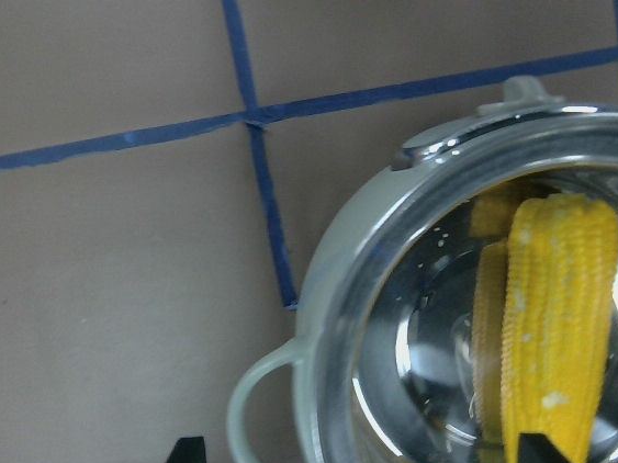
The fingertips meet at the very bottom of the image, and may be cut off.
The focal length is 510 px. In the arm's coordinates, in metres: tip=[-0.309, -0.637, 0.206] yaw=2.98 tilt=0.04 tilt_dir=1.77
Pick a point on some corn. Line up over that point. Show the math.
Corn: pixel (564, 235)
Where the gripper would land: (343, 370)
Offset right in the picture: about 0.115 m
Offset up in the picture: about 0.057 m
Picture right, in the arm's axes = (cos(yaw), sin(yaw)) = (cos(2.98), sin(2.98)) = (-0.987, 0.161)
Picture up, in the arm's axes = (-sin(yaw), cos(yaw)) = (-0.161, -0.987)
Move = offset right * picture right + offset up * picture up = 0.115 * (-0.987, 0.161) + 0.057 * (-0.161, -0.987) = (-0.123, -0.038) m
Target = tip + move = (-0.309, -0.637) + (-0.123, -0.038) = (-0.432, -0.675) m
Distance to move = sqrt((-0.123)^2 + (-0.038)^2) = 0.129 m
Lined up to begin with (within 0.02 m)? 0.129 >= 0.02, so no
